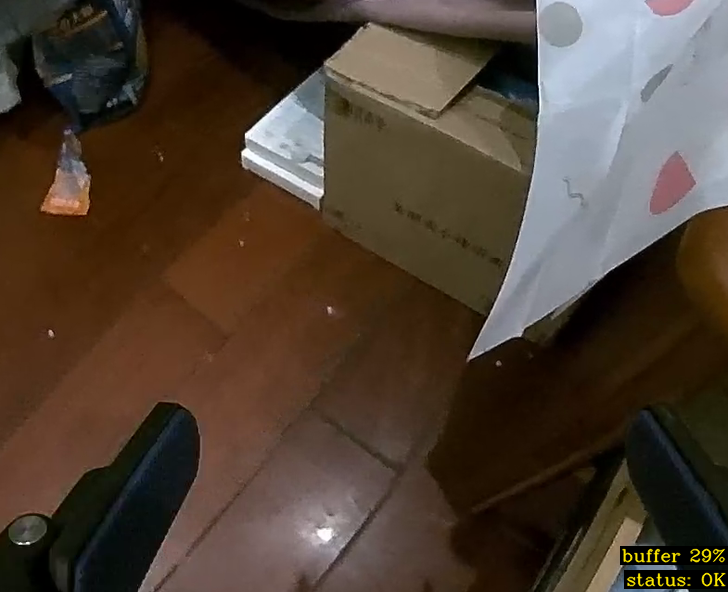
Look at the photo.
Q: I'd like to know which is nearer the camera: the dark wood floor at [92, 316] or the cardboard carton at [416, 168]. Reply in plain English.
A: The cardboard carton, I think.
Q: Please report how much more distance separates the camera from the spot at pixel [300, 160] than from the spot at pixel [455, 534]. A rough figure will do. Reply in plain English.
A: Roughly 0.14 metres farther from the camera.
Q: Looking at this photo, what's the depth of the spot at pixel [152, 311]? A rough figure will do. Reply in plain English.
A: Roughly 0.61 metres from the viewpoint.
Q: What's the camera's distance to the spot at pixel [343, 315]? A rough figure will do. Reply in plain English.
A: It's about 0.62 metres away.
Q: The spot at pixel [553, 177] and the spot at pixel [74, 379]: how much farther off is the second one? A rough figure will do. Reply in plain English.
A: Estimated 0.22 metres.
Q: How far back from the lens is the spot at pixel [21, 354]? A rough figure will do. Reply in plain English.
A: 0.57 metres from the camera.
